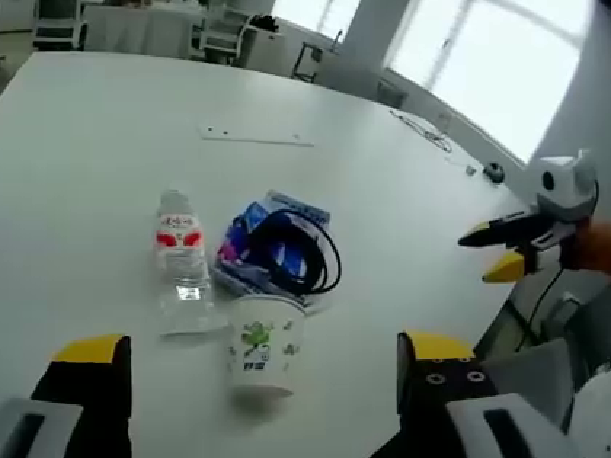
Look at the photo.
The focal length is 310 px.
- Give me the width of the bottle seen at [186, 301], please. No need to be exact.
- 5 cm.
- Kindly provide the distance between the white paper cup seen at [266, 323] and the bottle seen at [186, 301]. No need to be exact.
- 8 cm.
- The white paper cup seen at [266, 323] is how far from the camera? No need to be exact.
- 24 cm.
